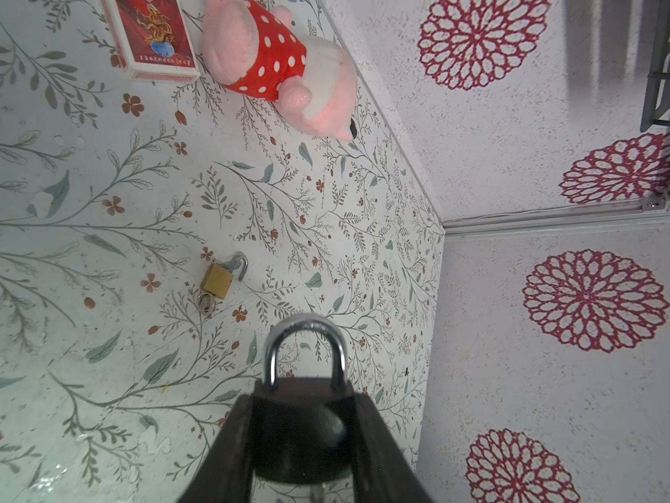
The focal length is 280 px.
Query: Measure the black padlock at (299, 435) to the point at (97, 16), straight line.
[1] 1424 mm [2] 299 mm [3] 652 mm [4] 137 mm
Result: [2]
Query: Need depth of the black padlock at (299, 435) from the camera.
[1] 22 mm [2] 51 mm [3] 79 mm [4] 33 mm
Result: [3]
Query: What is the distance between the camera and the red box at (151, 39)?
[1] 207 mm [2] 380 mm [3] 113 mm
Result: [1]
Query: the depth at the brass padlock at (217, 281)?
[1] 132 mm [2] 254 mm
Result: [2]
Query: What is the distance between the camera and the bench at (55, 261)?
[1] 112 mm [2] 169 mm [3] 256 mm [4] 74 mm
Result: [2]
